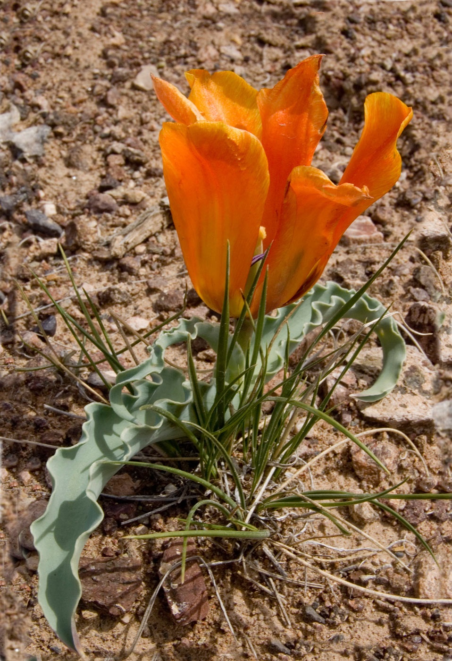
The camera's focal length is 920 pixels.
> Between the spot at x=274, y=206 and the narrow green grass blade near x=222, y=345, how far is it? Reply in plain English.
Approximately 4.0 cm.
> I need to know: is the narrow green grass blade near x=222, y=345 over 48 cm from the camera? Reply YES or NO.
NO
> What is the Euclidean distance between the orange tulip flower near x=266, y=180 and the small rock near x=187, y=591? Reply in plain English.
I get 11.5 cm.
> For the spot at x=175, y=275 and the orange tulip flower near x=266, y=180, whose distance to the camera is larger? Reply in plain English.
The spot at x=175, y=275 sits farther back.
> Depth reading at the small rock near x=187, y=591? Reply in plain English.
25.8 cm or so.
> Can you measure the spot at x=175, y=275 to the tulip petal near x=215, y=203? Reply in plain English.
I'd say 12.2 cm.
